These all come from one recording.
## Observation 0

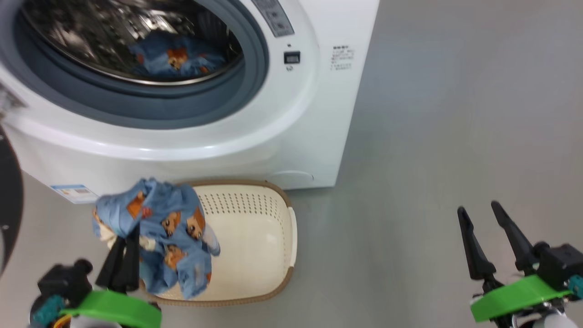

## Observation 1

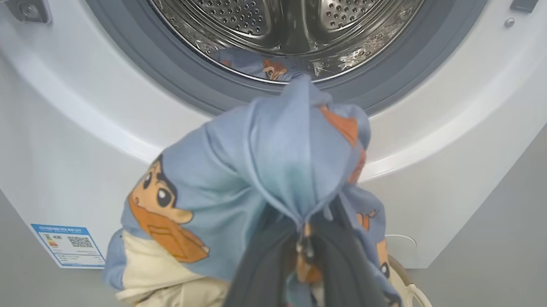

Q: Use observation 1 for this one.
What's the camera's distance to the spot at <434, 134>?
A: Roughly 312 mm.
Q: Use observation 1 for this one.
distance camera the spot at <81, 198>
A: Depth: 363 mm.
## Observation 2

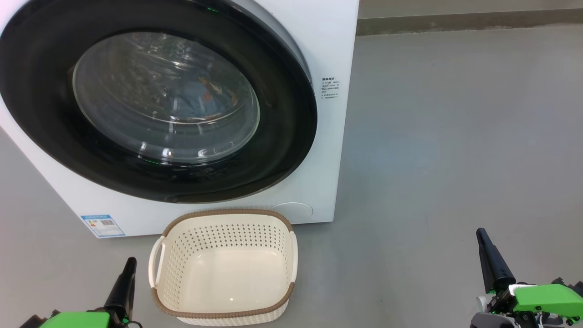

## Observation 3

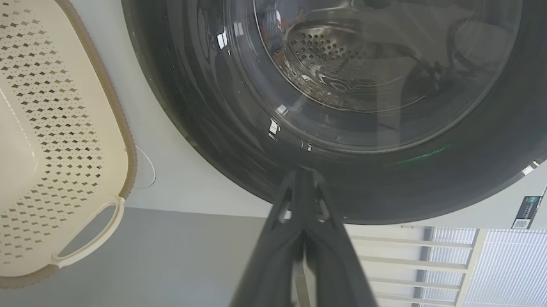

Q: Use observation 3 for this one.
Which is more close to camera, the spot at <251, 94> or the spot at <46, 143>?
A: The spot at <251, 94> sits closer.
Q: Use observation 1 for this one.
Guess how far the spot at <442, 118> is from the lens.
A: It's about 302 mm away.
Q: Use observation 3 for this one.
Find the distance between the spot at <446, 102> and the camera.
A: Estimated at 305 mm.
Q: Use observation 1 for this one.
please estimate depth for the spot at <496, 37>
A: About 243 mm.
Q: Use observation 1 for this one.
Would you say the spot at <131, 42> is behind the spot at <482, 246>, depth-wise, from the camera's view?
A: No
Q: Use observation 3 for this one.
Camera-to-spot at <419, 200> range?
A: The camera is 352 mm from the spot at <419, 200>.
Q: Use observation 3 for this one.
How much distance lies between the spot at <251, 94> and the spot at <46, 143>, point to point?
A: approx 310 mm
